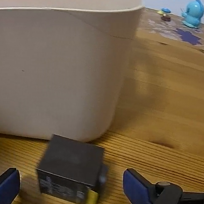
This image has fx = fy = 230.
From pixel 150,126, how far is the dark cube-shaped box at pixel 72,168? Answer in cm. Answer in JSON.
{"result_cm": 12.1}
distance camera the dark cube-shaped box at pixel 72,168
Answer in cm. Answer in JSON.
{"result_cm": 12.6}
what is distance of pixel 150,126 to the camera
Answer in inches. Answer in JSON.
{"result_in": 8.9}
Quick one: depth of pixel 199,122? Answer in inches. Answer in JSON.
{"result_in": 9.6}
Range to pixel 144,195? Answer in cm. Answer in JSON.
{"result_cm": 10.3}
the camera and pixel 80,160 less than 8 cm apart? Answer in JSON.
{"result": false}
